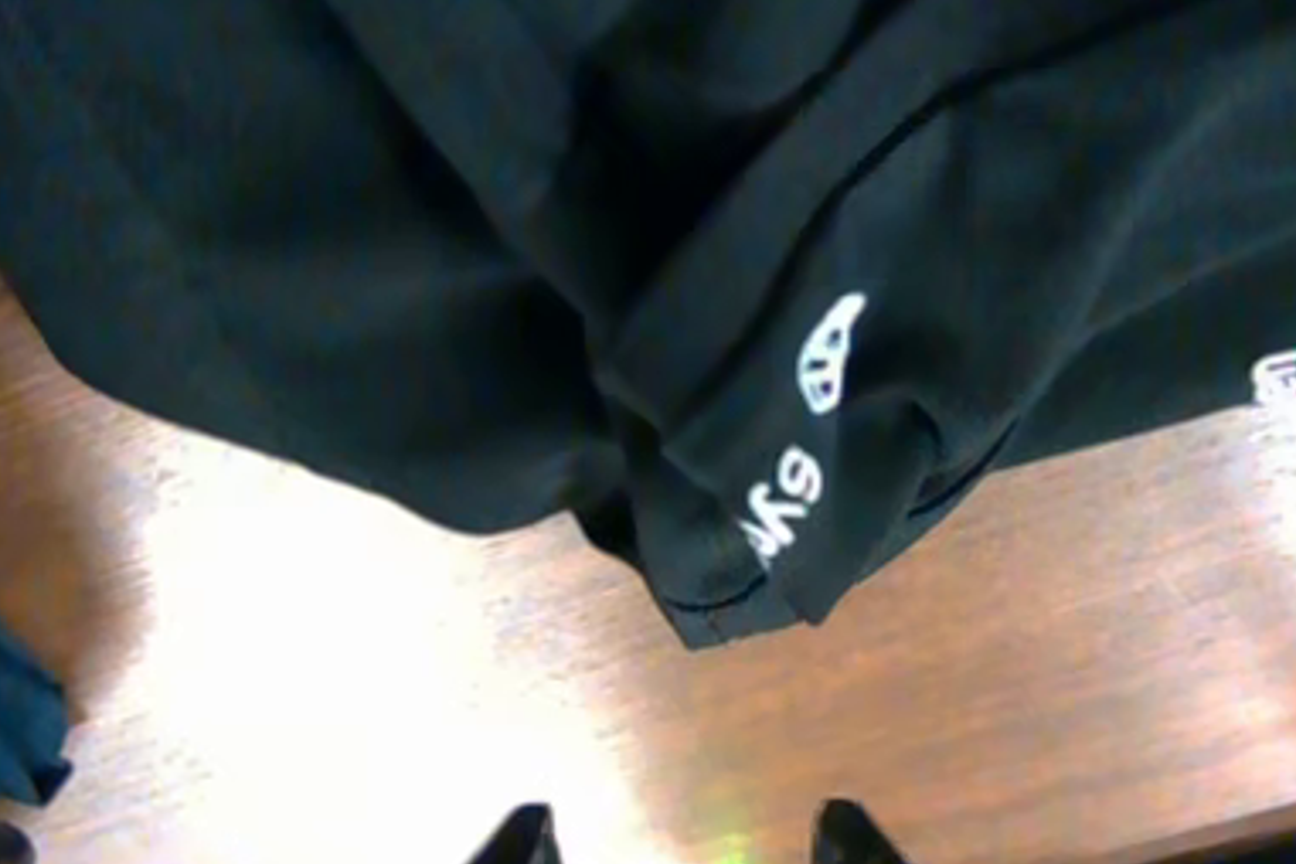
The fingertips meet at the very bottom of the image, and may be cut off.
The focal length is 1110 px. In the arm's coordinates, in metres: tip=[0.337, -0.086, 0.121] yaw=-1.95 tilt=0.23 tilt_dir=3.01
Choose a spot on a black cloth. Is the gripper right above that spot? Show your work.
Black cloth: at (627, 161)
Going straight down, the gripper lands at: (662, 351)
Offset right in the image ≈ -0.005 m
Offset up in the image ≈ 0.023 m
Image right, in the arm's axes = (cos(yaw), sin(yaw)) = (cos(-1.95), sin(-1.95)) = (-0.370, -0.929)
Image up, in the arm's axes = (-sin(yaw), cos(yaw)) = (0.929, -0.370)
Move = offset right × image right + offset up × image up = -0.005 × (-0.370, -0.929) + 0.023 × (0.929, -0.370) = (0.023, -0.004) m
Target = tip + move = (0.337, -0.086) + (0.023, -0.004) = (0.360, -0.090) m
Distance to move = √(0.023² + (-0.004)²) = 0.023 m
Lined up (within 0.02 m)? 0.023 ≥ 0.02, so no
